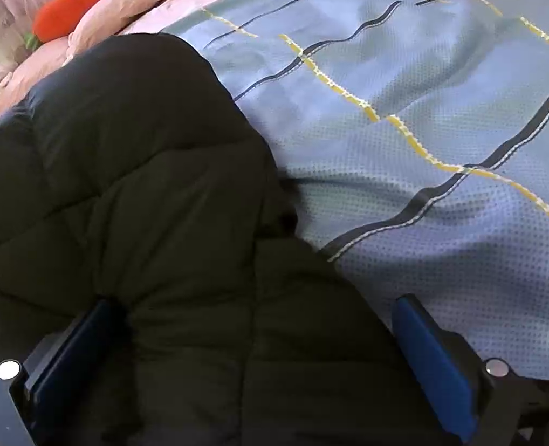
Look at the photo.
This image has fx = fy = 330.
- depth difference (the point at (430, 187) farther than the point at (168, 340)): 1.0 inches
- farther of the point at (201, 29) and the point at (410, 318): the point at (201, 29)
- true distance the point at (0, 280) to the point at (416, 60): 9.6 inches
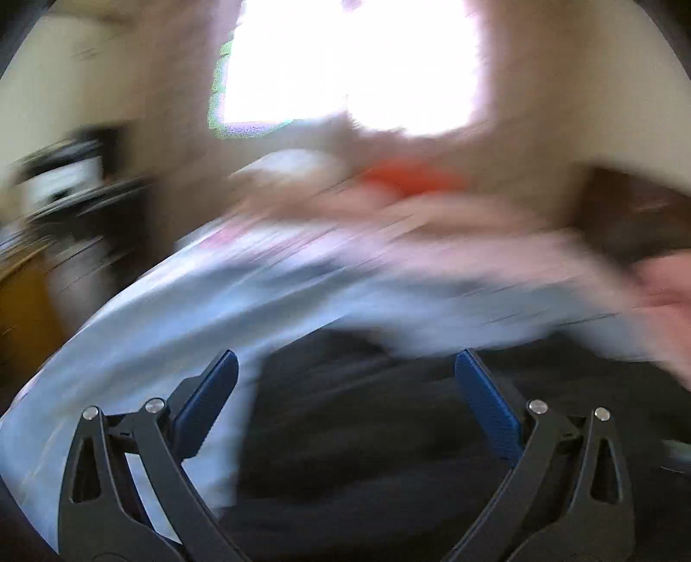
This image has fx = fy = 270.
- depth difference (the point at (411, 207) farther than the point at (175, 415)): 37.1 inches
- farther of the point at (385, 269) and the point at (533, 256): the point at (533, 256)
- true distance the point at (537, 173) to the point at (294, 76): 59.6 inches
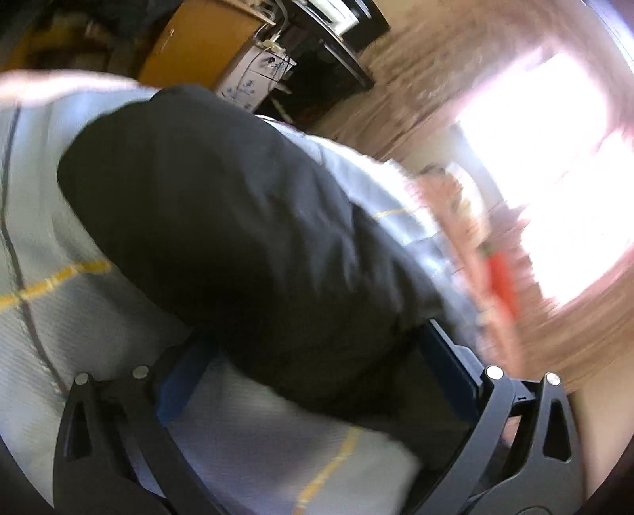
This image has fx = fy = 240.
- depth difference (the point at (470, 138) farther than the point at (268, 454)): 40.1 inches
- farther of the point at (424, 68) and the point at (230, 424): the point at (424, 68)
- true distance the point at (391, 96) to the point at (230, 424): 60.4 inches
